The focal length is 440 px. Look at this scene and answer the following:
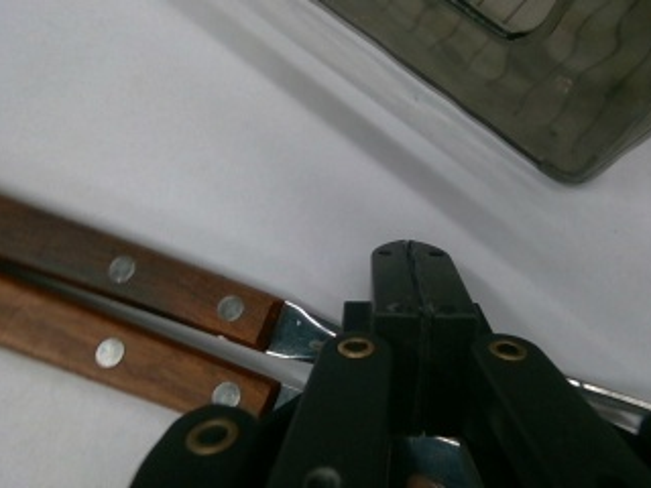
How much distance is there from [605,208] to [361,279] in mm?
73

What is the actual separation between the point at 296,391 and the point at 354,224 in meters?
0.045

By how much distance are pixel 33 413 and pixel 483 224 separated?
117mm

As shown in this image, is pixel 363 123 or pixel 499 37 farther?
pixel 363 123

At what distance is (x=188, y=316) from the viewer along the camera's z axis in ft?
0.347

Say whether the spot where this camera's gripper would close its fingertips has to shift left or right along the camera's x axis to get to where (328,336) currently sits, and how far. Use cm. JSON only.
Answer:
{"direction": "left", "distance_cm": 1.7}

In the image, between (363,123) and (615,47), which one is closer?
(615,47)

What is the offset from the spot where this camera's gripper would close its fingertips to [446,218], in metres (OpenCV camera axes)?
(0.015, -0.013, 0.006)

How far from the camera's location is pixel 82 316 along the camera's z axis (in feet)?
0.348

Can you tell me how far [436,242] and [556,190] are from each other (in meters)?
0.040

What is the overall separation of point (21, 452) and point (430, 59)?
0.446 ft

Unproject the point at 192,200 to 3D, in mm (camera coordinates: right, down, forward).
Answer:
(-35, -11, 119)

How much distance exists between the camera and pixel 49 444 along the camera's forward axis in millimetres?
102

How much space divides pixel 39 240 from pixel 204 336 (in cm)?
4.6

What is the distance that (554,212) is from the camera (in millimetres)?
119

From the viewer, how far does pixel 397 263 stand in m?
0.088

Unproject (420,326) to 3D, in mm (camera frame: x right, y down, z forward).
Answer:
(16, 14, 72)

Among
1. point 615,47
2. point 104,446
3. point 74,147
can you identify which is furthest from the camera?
point 74,147

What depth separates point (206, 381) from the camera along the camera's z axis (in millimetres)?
102

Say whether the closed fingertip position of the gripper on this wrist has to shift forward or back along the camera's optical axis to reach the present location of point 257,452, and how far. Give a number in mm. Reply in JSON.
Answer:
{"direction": "back", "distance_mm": 56}

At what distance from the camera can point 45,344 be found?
105mm

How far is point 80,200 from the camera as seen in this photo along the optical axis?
0.120 m

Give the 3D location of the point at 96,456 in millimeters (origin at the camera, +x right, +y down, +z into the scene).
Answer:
(-50, 47, 101)

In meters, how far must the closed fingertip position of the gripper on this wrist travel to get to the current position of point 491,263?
0.026

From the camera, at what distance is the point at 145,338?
4.12 inches

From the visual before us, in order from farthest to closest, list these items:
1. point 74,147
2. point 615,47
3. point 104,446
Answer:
point 74,147 > point 104,446 > point 615,47

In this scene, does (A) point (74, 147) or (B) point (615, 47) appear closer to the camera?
(B) point (615, 47)
